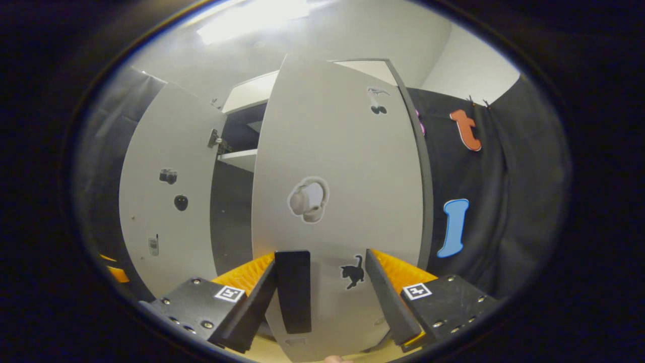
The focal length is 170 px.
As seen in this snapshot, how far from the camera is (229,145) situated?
1.337 ft

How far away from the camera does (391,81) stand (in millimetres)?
285

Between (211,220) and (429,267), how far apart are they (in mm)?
870

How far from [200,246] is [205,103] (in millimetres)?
418

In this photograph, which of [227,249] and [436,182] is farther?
[436,182]

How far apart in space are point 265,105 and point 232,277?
43.5cm

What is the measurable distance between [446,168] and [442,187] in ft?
0.331

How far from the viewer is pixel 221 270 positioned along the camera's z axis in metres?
0.349

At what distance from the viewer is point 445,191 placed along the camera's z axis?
54.3cm

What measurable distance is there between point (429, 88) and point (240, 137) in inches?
79.99

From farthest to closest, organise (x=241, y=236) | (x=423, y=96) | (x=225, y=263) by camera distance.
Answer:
(x=423, y=96) → (x=241, y=236) → (x=225, y=263)

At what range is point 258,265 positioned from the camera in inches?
4.41

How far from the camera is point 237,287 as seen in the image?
75 millimetres

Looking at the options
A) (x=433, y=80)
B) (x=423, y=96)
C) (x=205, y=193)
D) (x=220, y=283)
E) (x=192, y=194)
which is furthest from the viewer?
(x=433, y=80)

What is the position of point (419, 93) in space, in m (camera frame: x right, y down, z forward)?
(0.501, -0.543, 0.604)

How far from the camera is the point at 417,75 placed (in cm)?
126.9

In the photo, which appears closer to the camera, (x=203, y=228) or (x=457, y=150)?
(x=203, y=228)

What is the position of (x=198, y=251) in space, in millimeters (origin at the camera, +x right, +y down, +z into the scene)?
(-314, 189, 282)

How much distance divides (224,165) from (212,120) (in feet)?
0.506

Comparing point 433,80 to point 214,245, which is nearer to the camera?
point 214,245

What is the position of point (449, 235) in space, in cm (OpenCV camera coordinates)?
(55.8, 25.3, 52.4)

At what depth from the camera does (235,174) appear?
1.485 ft

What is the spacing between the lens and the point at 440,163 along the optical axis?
55.4 centimetres
